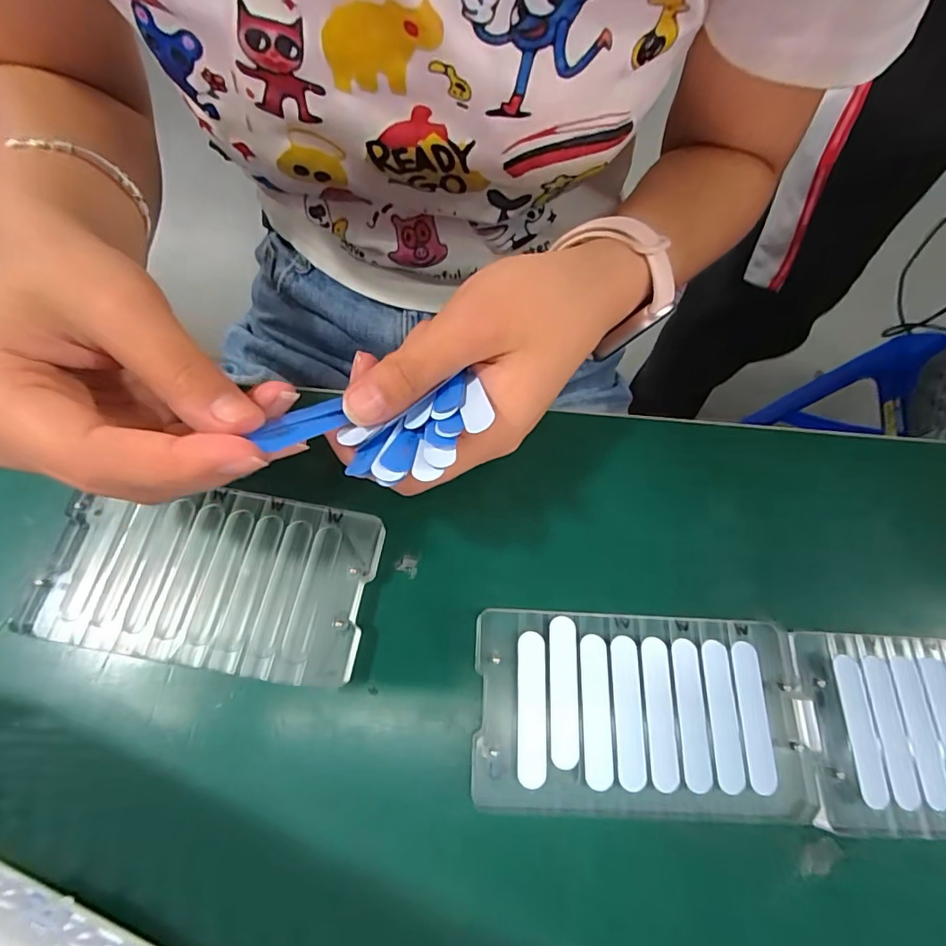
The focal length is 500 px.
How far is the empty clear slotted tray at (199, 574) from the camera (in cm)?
19.6
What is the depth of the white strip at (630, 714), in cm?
18.1
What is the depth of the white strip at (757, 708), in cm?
18.3
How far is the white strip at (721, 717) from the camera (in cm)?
18.3
